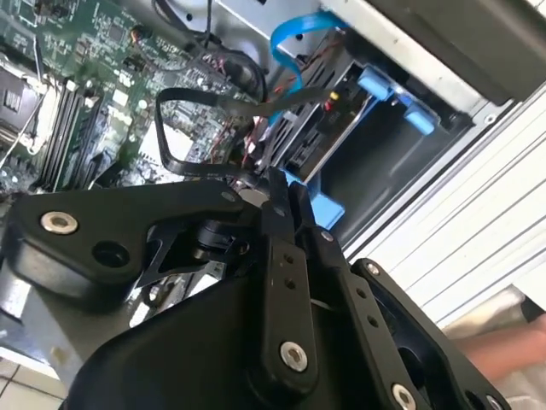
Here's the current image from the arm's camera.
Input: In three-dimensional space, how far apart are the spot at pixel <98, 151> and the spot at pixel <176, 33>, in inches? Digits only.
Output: 6.1
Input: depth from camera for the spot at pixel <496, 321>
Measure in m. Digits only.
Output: 0.642
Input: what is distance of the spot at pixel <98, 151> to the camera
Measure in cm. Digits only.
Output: 36.7
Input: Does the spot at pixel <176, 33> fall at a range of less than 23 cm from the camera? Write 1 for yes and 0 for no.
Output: 0
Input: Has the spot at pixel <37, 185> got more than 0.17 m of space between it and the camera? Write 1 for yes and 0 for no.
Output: 1
